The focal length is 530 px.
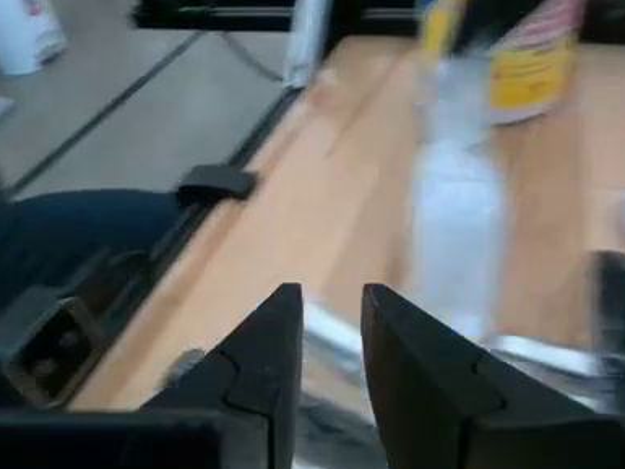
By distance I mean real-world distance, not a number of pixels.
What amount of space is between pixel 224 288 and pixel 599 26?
391 mm

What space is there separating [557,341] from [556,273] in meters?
0.045

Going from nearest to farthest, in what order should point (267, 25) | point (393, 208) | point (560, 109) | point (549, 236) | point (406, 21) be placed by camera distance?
1. point (549, 236)
2. point (393, 208)
3. point (560, 109)
4. point (406, 21)
5. point (267, 25)

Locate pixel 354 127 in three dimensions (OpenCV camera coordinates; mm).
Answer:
(33, -86, 422)

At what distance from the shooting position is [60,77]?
7.955 feet

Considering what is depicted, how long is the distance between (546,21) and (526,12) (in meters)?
0.231

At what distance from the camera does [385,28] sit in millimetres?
529

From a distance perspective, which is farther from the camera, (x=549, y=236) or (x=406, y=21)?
(x=406, y=21)

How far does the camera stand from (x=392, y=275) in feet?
1.013

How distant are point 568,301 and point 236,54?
2.267 meters

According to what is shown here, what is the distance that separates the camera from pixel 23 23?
2.349 metres

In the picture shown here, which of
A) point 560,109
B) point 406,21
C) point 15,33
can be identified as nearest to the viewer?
point 560,109

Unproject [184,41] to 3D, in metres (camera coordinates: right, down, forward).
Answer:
(-0.633, -0.950, 2.526)

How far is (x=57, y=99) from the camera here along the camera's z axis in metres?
2.248

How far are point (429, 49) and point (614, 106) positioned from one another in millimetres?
145

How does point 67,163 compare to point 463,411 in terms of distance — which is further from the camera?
point 67,163

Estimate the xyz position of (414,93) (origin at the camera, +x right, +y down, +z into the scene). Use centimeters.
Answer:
(8.6, -12.0, 44.9)

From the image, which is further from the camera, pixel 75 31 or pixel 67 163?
pixel 75 31

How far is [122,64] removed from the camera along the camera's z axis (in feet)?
7.963

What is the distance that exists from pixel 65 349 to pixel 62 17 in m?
3.348

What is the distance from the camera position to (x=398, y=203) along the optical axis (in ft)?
1.155

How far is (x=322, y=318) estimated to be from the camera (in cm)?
28.4

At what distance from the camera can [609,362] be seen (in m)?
0.240
